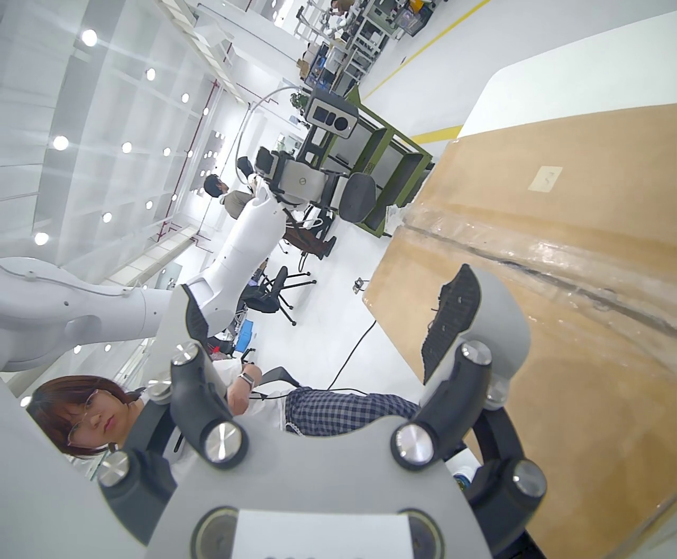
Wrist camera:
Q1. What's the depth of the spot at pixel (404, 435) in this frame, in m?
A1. 0.06m.

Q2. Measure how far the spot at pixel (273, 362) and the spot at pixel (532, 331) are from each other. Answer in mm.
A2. 3258mm.

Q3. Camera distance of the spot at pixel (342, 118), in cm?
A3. 32cm.

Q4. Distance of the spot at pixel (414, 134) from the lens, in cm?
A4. 212cm.

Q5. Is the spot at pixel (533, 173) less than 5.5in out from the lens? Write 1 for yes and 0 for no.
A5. 0

